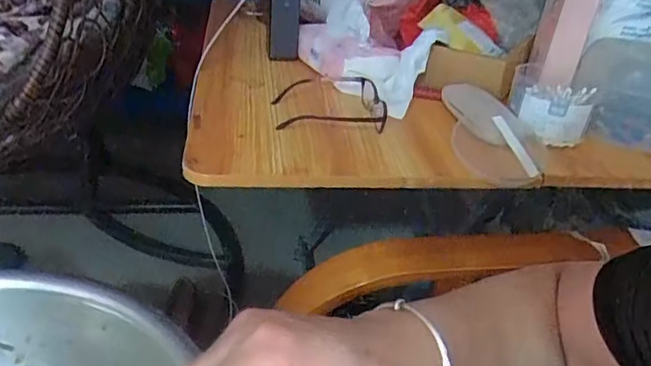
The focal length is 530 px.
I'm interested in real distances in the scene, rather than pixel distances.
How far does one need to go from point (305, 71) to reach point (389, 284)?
0.425 m

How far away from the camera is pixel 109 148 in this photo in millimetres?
1743

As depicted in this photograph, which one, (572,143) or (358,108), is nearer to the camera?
(572,143)

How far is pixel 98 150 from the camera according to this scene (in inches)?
67.83

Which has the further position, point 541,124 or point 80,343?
point 541,124

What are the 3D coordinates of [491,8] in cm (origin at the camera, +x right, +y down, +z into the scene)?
(28.6, -30.1, 90.8)

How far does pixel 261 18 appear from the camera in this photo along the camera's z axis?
1192 mm

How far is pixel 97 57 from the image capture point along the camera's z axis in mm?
871

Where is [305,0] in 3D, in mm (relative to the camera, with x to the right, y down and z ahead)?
(-36, -337, 972)

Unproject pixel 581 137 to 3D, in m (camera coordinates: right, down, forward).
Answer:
(0.351, -0.062, 0.724)

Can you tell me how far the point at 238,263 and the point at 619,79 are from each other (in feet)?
3.788

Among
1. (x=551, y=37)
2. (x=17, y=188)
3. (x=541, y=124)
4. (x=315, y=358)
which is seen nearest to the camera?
(x=315, y=358)

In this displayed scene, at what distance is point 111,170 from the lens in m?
1.743

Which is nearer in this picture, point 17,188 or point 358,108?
point 358,108

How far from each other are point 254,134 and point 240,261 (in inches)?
38.02

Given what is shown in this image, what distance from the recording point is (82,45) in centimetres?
82.9

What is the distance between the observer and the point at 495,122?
70.4cm

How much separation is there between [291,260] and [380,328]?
52.15 inches

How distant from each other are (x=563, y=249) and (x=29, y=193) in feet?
5.030

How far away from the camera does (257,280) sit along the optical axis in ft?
5.338

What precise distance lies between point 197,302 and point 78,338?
894mm

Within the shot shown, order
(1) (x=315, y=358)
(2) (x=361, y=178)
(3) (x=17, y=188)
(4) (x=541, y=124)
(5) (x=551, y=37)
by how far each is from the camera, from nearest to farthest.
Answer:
(1) (x=315, y=358) < (2) (x=361, y=178) < (4) (x=541, y=124) < (5) (x=551, y=37) < (3) (x=17, y=188)

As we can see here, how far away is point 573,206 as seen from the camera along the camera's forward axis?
107.2 cm
